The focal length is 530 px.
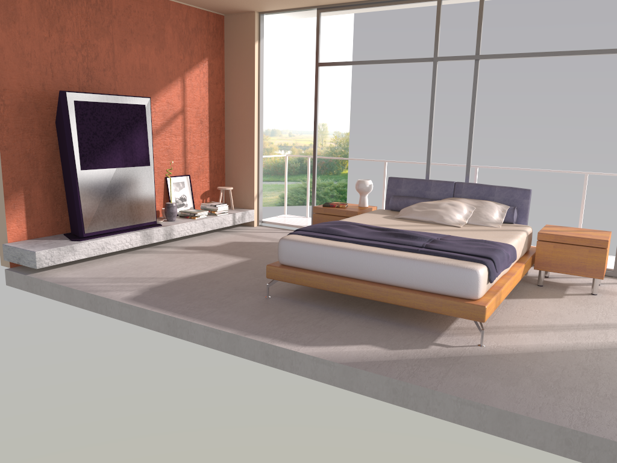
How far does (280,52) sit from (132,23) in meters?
19.0

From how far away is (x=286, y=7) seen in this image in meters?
7.40

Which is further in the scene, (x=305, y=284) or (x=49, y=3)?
(x=49, y=3)

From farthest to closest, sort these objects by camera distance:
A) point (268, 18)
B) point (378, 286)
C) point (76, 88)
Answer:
point (268, 18) > point (76, 88) > point (378, 286)

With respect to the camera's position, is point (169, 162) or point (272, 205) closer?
point (169, 162)

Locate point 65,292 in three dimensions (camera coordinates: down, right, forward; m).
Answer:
(0.58, -2.33, 5.11)

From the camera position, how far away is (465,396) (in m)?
3.17

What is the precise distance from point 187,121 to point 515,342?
5.42 m

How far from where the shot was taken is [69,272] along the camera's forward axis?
557cm

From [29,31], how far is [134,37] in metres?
1.39

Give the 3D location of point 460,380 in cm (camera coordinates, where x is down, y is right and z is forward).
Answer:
(94, 96, 339)

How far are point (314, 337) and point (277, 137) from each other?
2213 centimetres

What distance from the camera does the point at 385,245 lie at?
4.48 metres

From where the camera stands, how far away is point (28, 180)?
18.8 ft

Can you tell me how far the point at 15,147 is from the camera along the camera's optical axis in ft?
18.3

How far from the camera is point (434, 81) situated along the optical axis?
6.60 meters

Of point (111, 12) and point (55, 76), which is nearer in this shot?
point (55, 76)

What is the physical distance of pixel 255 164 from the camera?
813 cm

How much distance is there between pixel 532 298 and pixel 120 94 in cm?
494

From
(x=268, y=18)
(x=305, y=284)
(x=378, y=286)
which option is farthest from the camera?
(x=268, y=18)

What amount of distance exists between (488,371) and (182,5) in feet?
20.3

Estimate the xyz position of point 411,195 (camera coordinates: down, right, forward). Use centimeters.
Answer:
(-44, 125, 651)

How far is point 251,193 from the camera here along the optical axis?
823 centimetres
